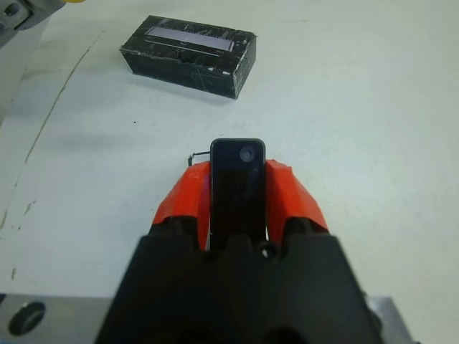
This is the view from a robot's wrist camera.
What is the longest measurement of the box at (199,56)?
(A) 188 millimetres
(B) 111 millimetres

(B)

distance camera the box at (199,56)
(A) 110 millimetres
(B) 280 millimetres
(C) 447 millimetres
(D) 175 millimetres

(D)

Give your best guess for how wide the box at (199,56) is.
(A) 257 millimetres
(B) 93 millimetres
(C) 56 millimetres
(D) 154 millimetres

(C)

